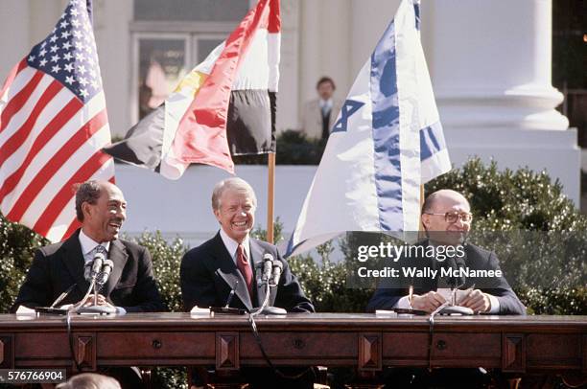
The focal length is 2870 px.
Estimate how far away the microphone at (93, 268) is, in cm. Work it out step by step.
Edge pixels: (100, 252), (86, 280)
Physical size parallel to the image plane ≈ 16.0 cm
Size in the image = sqrt((100 - 86)^2 + (280 - 252)^2) = 31 px
Distance from the camera = focal length * physical size / size in the image = 2870 * 16.0 / 31 = 1481.3 cm
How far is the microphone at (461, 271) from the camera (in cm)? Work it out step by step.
Edge pixels: (461, 257), (460, 288)
Physical size parallel to the image plane ≈ 16.5 cm
Size in the image = sqrt((461 - 460)^2 + (288 - 257)^2) = 31 px
Distance from the camera = focal length * physical size / size in the image = 2870 * 16.5 / 31 = 1527.6 cm
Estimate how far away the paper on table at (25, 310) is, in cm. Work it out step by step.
Edge pixels: (16, 311), (36, 312)
Physical size parallel to the image plane ≈ 10.6 cm
Size in the image = sqrt((36 - 16)^2 + (312 - 311)^2) = 20 px
Distance from the camera = focal length * physical size / size in the image = 2870 * 10.6 / 20 = 1521.1 cm
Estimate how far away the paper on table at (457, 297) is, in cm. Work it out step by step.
Edge pixels: (437, 290), (473, 290)
Physical size parallel to the image plane ≈ 19.0 cm
Size in the image = 473 - 437 = 36 px
Distance from the camera = focal length * physical size / size in the image = 2870 * 19.0 / 36 = 1514.7 cm
